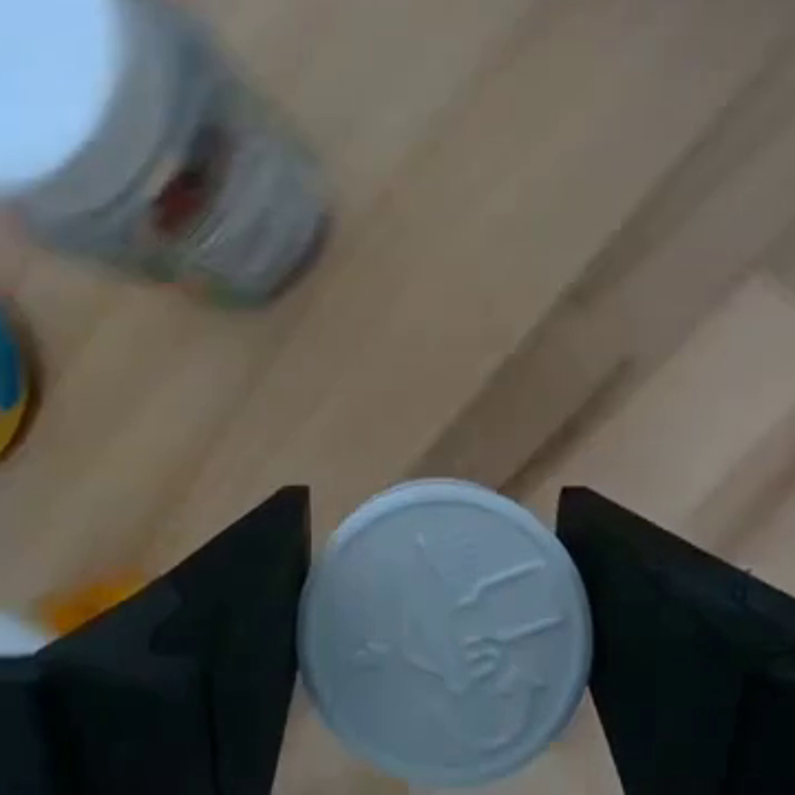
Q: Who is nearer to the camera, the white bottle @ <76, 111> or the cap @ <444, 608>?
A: Between the white bottle @ <76, 111> and the cap @ <444, 608>, the one closer to the camera is the cap.
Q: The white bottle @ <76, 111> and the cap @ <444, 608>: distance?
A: Between the white bottle @ <76, 111> and the cap @ <444, 608>, the distance is 11 cm.
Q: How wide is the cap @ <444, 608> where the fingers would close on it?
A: To grasp the cap @ <444, 608>, the gripper must open about 4 cm.
